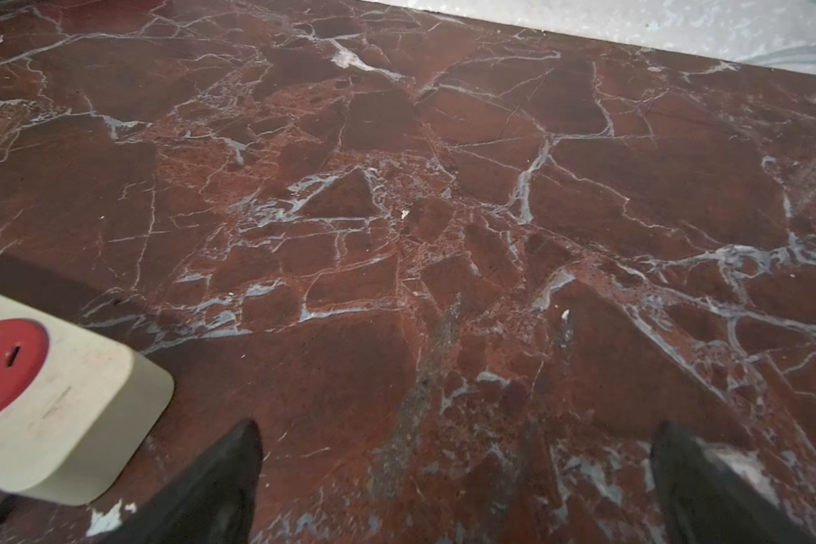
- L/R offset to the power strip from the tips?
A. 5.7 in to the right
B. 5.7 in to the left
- B
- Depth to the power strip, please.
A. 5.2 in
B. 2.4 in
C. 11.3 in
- A
